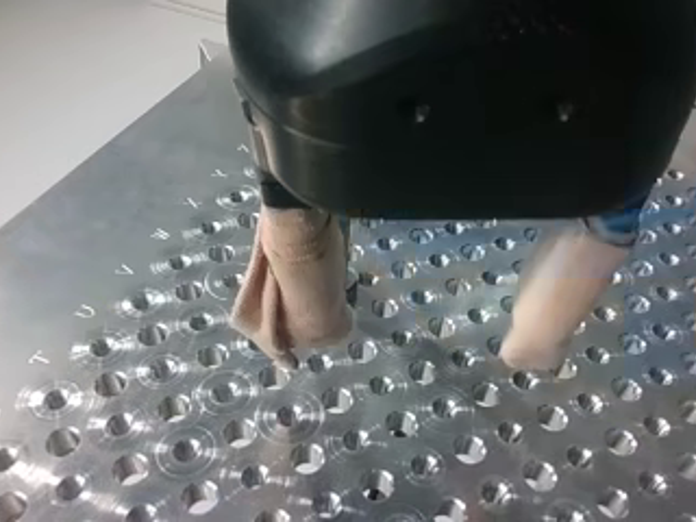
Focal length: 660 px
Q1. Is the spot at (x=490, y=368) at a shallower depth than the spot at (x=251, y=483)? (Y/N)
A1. N.

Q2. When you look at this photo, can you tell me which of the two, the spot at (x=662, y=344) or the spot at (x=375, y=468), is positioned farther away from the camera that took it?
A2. The spot at (x=662, y=344).

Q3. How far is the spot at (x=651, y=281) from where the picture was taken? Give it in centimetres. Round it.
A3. Around 24 cm.

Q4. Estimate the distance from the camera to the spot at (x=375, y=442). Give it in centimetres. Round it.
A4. Around 18 cm.

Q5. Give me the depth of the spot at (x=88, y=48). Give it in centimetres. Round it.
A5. Around 33 cm.

